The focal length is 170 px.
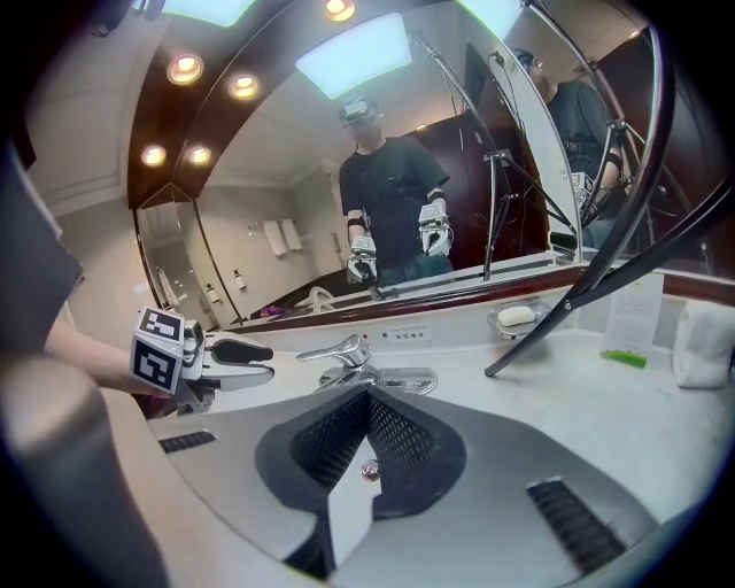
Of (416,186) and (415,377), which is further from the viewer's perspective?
(416,186)

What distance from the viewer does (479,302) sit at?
28.3 cm

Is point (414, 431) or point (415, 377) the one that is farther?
point (415, 377)

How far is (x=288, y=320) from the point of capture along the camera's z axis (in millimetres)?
522

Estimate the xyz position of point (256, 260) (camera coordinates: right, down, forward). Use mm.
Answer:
(-1058, -350, 1448)

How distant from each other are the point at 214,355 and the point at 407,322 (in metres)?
0.344

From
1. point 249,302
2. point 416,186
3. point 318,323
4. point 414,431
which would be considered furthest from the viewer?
point 249,302

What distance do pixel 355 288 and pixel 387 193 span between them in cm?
140.2

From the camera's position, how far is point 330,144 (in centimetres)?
144.4

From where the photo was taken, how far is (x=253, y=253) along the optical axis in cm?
142.2

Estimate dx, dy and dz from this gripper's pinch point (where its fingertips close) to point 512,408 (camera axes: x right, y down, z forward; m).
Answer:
(0.209, 0.103, 0.070)

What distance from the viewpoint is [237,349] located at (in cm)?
23.4

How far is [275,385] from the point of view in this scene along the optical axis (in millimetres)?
432

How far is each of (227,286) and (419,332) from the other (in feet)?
5.032

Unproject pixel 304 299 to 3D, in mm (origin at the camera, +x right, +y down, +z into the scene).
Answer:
(-701, 21, 1827)

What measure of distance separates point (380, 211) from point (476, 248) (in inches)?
22.85

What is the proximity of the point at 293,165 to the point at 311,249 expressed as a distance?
1.008 metres

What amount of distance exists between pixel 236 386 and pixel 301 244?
196.4cm

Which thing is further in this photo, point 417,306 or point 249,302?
point 249,302

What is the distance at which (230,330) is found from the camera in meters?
0.761

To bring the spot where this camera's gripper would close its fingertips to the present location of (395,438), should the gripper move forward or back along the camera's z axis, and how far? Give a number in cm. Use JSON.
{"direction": "back", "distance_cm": 2.9}

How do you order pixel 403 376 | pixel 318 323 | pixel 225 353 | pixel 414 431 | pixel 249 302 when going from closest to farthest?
pixel 414 431, pixel 225 353, pixel 403 376, pixel 318 323, pixel 249 302

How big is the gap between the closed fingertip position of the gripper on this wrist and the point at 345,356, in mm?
199

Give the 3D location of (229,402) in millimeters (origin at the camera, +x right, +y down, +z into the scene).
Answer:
(-431, 324, 397)

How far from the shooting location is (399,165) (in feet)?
2.302

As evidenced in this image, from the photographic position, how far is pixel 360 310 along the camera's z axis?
396 millimetres

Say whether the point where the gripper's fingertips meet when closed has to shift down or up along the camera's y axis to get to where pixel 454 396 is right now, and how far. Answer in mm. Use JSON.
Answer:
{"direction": "down", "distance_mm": 107}
